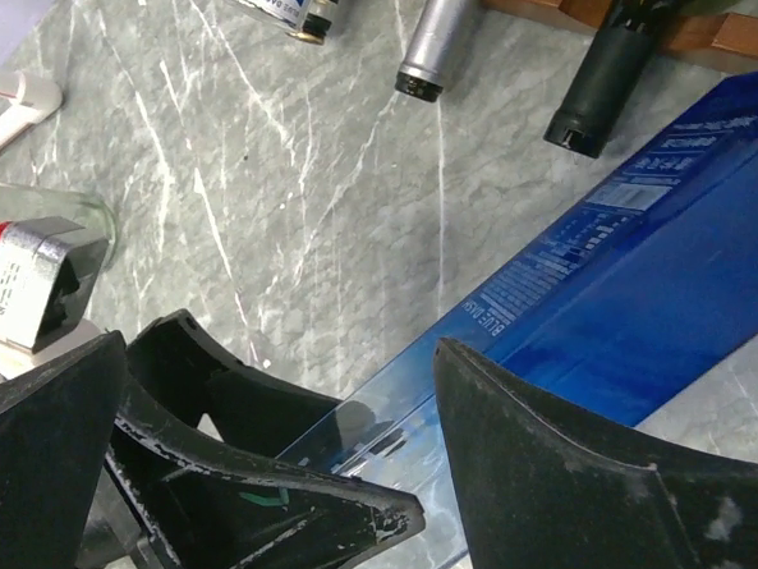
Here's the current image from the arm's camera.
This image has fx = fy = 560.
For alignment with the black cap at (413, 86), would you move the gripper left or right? Right
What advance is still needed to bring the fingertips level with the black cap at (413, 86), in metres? Approximately 0.213 m
